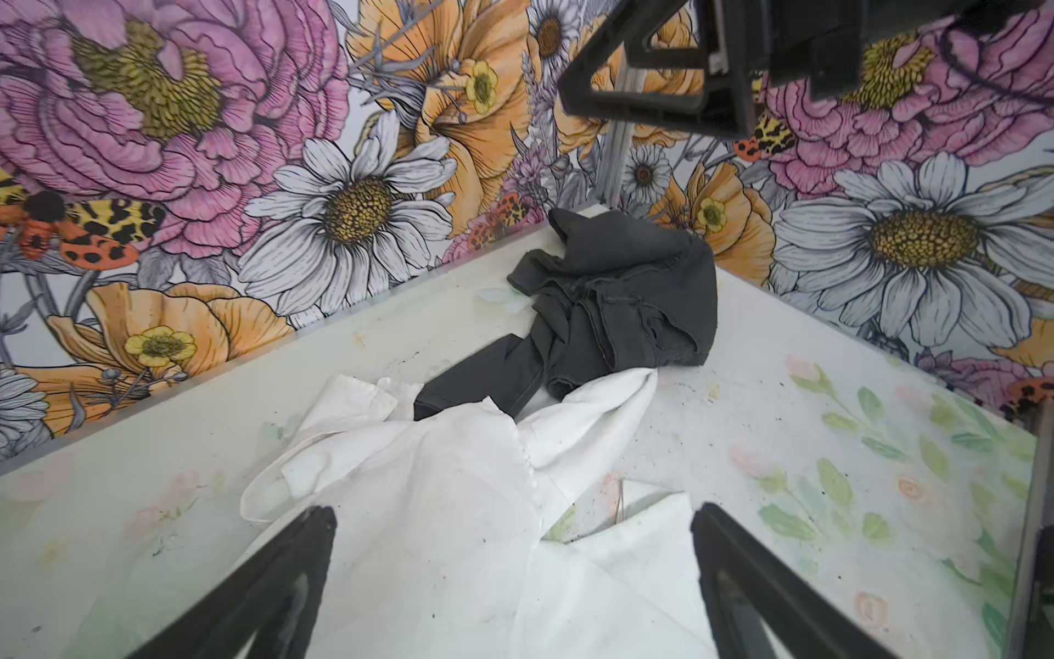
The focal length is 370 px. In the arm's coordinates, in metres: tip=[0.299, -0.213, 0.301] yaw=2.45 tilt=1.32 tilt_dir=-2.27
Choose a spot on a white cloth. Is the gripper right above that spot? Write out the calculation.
White cloth: pixel (448, 490)
Where the gripper would land: below the image
Gap right in the image ≈ -0.051 m
Gap up in the image ≈ 0.115 m
Image right, in the arm's axes = (cos(yaw), sin(yaw)) = (cos(2.45), sin(2.45)) = (-0.770, 0.638)
Image up, in the arm's axes = (-sin(yaw), cos(yaw)) = (-0.638, -0.770)
Move = gap right × image right + gap up × image up = -0.051 × (-0.770, 0.638) + 0.115 × (-0.638, -0.770) = (-0.034, -0.121) m
Goal = tip + move = (0.299, -0.213) + (-0.034, -0.121) = (0.265, -0.334) m
Length of the move = √((-0.034)² + (-0.121)²) = 0.126 m
Lined up (within 0.02 m)? 0.126 ≥ 0.02, so no
